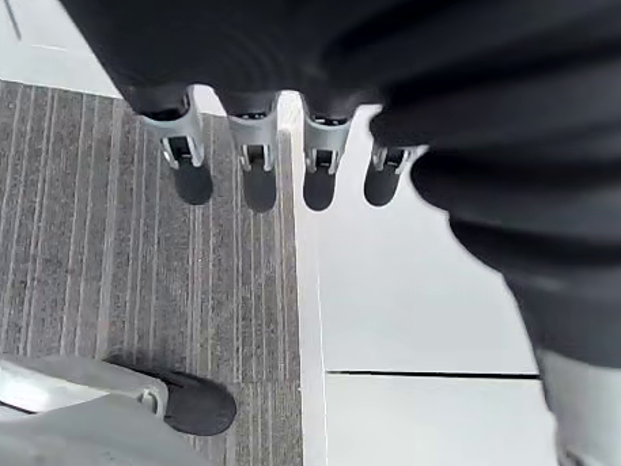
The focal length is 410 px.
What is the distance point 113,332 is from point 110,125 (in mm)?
285

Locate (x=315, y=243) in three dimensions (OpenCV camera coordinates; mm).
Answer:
(9, 14, 581)

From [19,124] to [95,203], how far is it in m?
0.14

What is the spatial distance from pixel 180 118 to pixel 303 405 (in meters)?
0.56

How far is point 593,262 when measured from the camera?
0.201 feet

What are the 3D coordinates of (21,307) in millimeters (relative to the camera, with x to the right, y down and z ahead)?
(-346, 88, 528)

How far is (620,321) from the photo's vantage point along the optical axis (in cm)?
6.6

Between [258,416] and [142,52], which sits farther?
[258,416]

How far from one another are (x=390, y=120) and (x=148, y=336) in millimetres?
565

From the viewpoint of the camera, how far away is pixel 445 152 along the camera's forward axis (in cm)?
7.0

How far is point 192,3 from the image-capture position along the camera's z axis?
0.07 m

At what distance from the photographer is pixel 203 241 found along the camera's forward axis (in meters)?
0.61

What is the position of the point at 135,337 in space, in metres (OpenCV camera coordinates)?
(-0.225, 0.134, 0.562)

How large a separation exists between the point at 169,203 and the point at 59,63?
0.729 ft

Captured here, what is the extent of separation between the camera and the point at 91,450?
0.17 m

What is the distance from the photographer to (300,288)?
0.64 metres

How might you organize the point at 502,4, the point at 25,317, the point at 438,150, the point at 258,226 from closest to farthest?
the point at 502,4 → the point at 438,150 → the point at 25,317 → the point at 258,226

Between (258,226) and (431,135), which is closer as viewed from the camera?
(431,135)

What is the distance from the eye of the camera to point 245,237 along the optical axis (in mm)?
635

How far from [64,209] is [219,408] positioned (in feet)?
1.08

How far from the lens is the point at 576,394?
0.278 feet

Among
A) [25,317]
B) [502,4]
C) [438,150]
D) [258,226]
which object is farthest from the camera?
[258,226]
